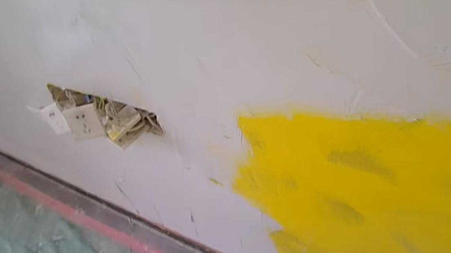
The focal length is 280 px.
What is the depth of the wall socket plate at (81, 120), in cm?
70.2
